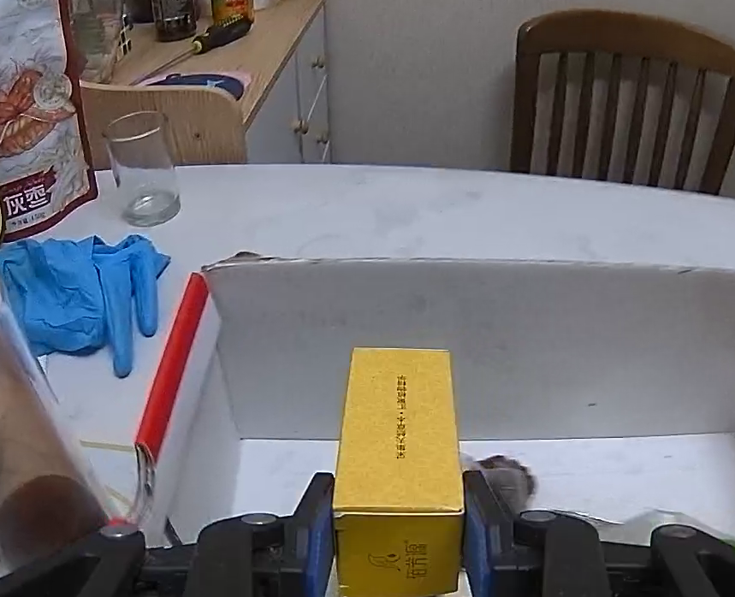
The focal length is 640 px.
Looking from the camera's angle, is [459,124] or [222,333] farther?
[459,124]

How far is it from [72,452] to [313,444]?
5.44 inches

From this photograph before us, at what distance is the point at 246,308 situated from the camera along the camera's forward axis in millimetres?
274

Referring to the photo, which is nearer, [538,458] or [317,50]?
[538,458]

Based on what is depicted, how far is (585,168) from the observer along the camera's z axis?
3.806 feet

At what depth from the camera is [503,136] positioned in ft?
3.931

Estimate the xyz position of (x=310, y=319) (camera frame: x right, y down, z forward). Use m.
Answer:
(-0.025, 0.009, 0.278)

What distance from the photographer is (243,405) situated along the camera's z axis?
30.9cm

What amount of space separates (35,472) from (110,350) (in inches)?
7.99

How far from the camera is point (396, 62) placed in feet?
3.676

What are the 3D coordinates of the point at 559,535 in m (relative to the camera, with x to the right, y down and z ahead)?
(0.030, 0.037, 0.093)

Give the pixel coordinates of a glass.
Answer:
(141, 168)

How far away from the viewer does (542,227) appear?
482 millimetres

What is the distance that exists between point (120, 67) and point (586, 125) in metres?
0.799

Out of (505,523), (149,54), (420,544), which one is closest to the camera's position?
(505,523)

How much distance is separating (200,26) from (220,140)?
408 mm

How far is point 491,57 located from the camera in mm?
1099

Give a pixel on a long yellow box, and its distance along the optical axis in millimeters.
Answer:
(400, 450), 144 millimeters

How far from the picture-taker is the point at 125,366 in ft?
1.195

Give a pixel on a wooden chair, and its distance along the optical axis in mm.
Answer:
(631,103), 1085 mm
